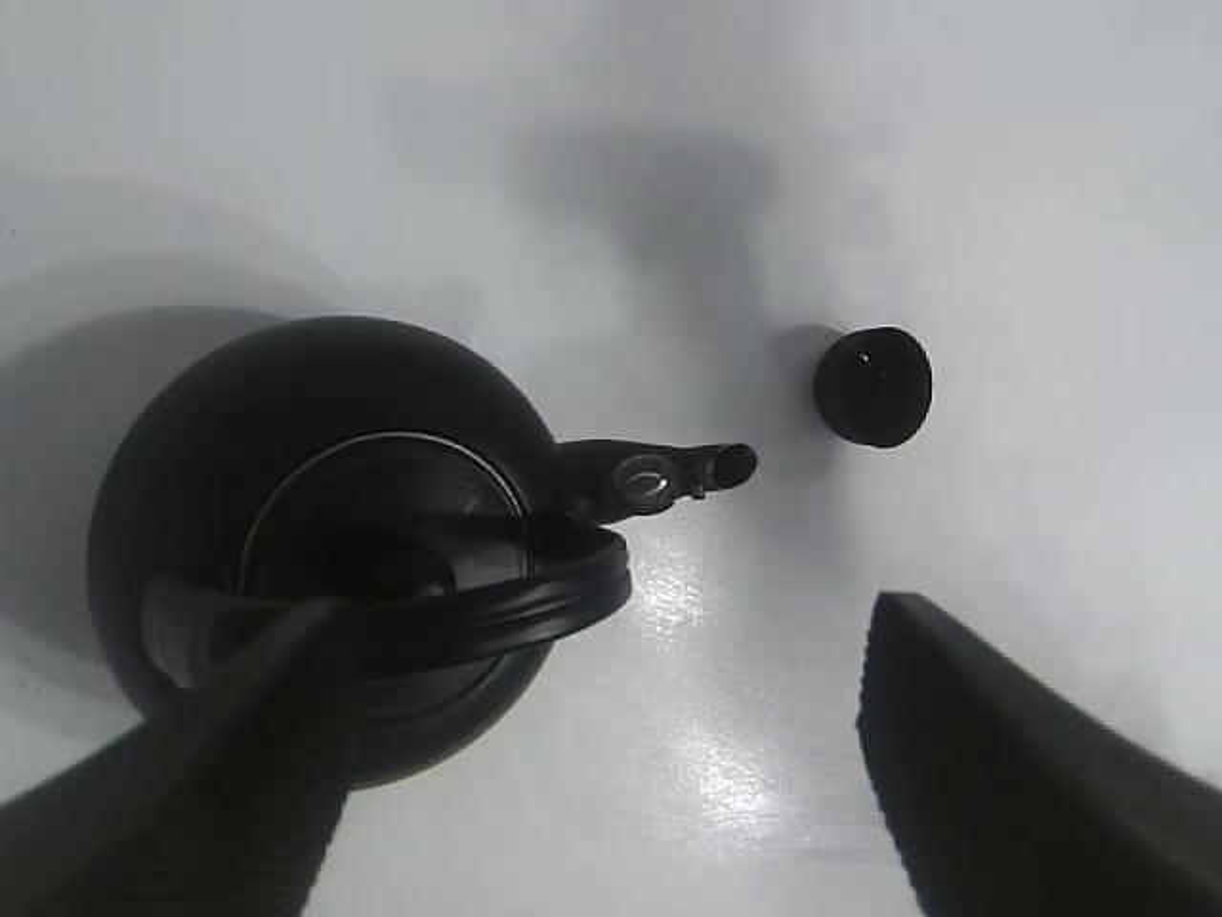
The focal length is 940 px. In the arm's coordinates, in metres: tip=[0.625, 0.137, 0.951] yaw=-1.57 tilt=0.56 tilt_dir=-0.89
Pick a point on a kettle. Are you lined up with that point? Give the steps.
Kettle: pixel (350, 459)
Where the gripper would land: (380, 536)
Offset right in the image ≈ -0.006 m
Offset up in the image ≈ 0.018 m
Image right, in the arm's axes = (cos(yaw), sin(yaw)) = (cos(-1.57), sin(-1.57)) = (0.001, -1.000)
Image up, in the arm's axes = (-sin(yaw), cos(yaw)) = (1.000, 0.001)
Move = offset right * image right + offset up * image up = -0.006 * (0.001, -1.000) + 0.018 * (1.000, 0.001) = (0.018, 0.006) m
Goal = tip + move = (0.625, 0.137) + (0.018, 0.006) = (0.643, 0.143) m
Distance to move = sqrt(0.018^2 + 0.006^2) = 0.019 m
Lined up (within 0.02 m)? 0.019 < 0.02, so yes
